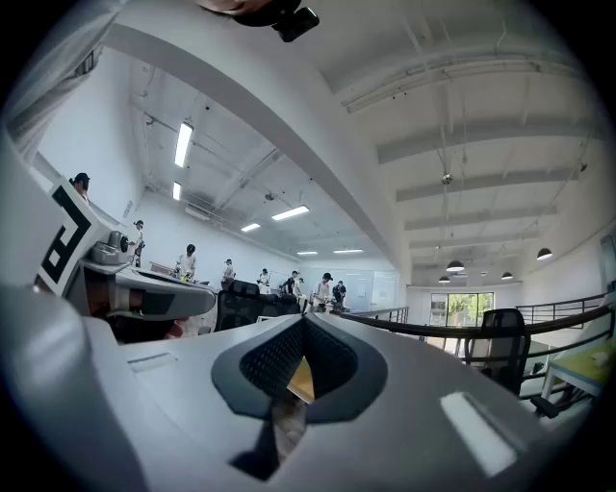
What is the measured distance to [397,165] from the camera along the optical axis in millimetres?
2426

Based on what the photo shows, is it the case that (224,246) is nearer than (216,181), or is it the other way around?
(216,181)

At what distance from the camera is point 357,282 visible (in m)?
5.669

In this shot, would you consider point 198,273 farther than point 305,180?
Yes

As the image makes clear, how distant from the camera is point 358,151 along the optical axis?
172.8 centimetres

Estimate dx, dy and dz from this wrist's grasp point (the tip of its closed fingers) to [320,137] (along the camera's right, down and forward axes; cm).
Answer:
(11.8, -94.4, 96.5)

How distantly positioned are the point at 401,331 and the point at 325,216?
13.892 feet

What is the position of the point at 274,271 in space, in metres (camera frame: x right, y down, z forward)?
(-1.504, 1.361, 6.595)

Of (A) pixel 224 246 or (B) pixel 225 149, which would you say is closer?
(B) pixel 225 149

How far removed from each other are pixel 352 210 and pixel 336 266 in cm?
491.7

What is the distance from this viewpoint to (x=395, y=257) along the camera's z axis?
2956 millimetres

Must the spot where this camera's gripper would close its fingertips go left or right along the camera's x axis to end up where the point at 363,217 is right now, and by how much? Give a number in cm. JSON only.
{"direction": "right", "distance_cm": 71.1}

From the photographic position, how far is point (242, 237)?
19.057ft

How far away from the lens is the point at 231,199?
13.568 feet

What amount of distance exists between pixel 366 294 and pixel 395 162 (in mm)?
4733

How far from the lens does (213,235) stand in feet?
16.781

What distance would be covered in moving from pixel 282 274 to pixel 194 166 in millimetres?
5480

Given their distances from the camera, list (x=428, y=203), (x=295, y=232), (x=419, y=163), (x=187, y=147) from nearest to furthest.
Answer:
(x=187, y=147), (x=419, y=163), (x=428, y=203), (x=295, y=232)

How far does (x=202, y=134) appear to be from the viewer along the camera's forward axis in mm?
1988

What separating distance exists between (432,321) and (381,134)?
266.74 inches

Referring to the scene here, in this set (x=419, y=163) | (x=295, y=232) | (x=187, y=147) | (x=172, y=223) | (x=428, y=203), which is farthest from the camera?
(x=295, y=232)

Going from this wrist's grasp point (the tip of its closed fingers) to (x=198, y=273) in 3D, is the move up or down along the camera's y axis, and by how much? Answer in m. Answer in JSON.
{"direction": "down", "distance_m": 1.089}

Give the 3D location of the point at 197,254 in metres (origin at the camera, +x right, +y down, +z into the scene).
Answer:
(-4.056, 0.439, 4.629)

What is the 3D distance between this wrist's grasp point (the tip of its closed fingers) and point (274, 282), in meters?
6.823

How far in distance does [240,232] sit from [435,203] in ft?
22.163

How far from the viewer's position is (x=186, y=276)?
99.86 inches

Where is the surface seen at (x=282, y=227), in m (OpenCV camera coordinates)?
(-1.053, -0.653, 6.136)
